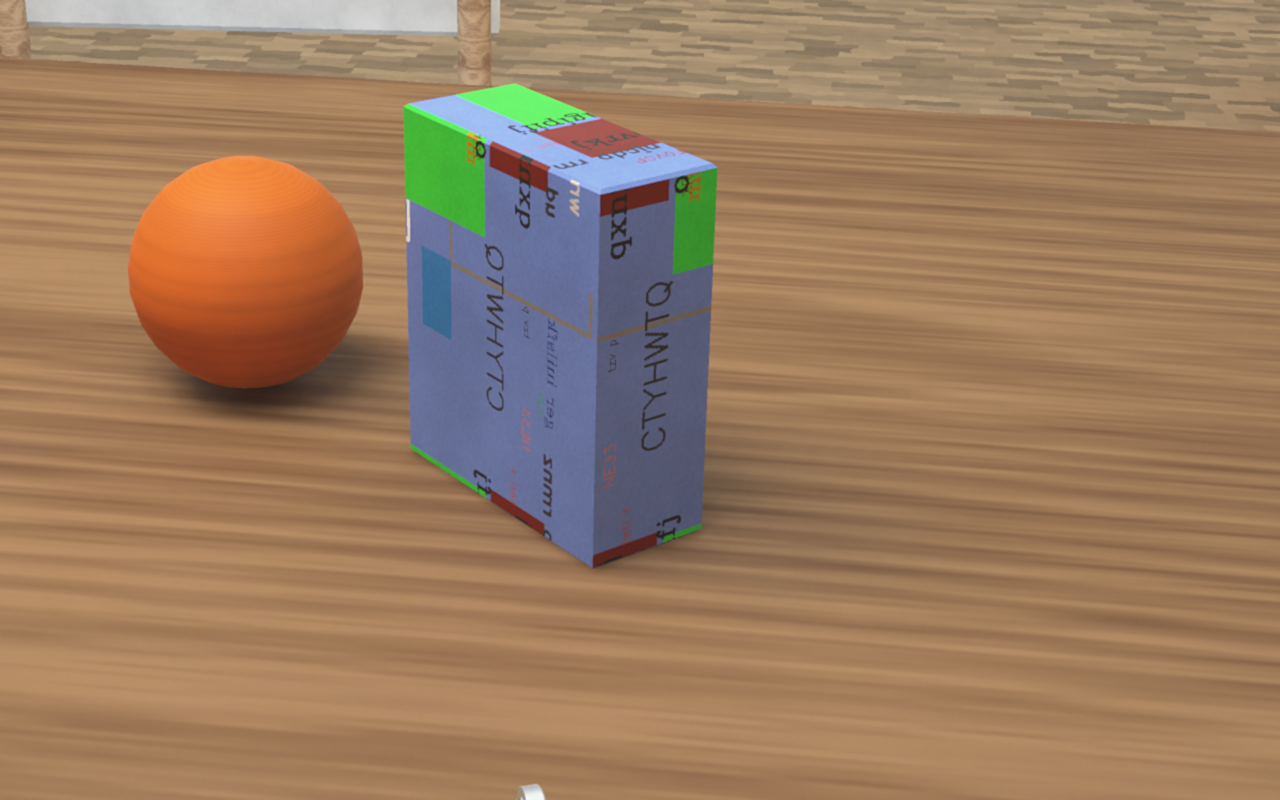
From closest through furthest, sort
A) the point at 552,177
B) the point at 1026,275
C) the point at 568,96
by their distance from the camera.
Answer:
the point at 552,177 < the point at 1026,275 < the point at 568,96

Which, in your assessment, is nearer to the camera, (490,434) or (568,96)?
(490,434)

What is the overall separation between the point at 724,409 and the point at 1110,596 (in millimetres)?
117

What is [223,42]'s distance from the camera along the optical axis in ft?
11.839

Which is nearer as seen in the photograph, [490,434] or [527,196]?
[527,196]

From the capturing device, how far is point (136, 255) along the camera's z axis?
0.492 m

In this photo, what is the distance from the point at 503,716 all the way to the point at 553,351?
3.19 inches

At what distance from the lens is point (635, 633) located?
1.356ft

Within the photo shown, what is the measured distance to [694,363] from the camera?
17.06 inches

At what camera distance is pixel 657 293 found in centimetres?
42.0

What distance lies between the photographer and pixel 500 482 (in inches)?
17.96

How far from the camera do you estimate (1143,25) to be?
389.6 centimetres

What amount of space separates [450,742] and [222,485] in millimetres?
116

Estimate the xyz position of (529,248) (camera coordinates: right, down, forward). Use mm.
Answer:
(-23, -31, 425)

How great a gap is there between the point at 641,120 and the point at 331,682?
373 mm

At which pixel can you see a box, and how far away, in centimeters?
(560, 316), 42.2 centimeters

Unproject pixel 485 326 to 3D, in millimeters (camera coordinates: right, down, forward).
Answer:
(-33, -16, 445)

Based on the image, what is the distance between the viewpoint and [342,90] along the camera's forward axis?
0.753 metres
